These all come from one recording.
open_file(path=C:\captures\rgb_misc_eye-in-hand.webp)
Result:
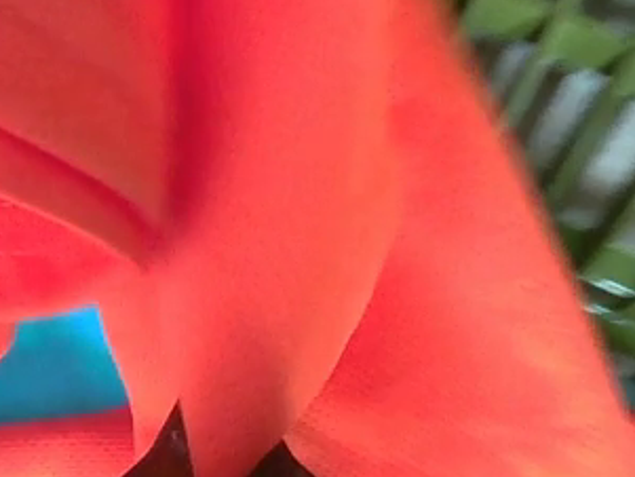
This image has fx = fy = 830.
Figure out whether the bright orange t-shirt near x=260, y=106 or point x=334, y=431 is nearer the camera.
bright orange t-shirt near x=260, y=106
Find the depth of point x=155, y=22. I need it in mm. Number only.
119
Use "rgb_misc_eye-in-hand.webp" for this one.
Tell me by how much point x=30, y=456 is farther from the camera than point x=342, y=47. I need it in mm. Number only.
31
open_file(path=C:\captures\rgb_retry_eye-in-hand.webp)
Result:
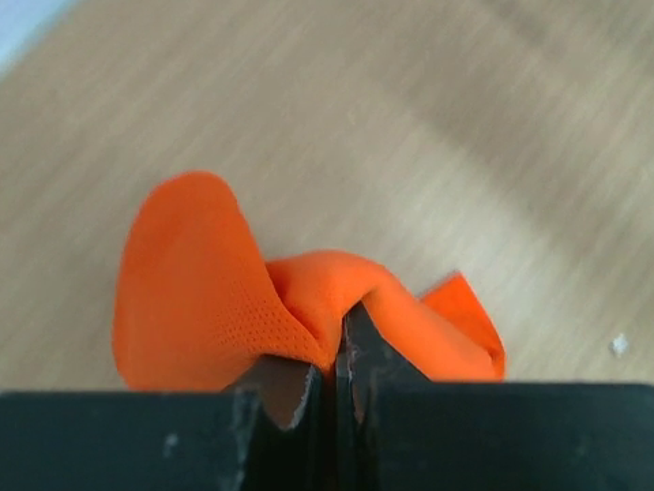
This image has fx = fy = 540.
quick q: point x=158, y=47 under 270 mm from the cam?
No
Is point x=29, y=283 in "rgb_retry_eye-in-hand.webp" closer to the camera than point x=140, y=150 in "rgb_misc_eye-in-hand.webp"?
No
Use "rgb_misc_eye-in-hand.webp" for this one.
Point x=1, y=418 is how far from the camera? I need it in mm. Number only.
165
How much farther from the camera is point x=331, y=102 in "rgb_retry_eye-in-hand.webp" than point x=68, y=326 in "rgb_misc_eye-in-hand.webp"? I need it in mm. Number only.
350
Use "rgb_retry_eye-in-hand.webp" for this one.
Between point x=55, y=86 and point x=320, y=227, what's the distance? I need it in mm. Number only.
266
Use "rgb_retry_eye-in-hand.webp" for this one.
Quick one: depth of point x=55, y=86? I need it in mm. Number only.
477
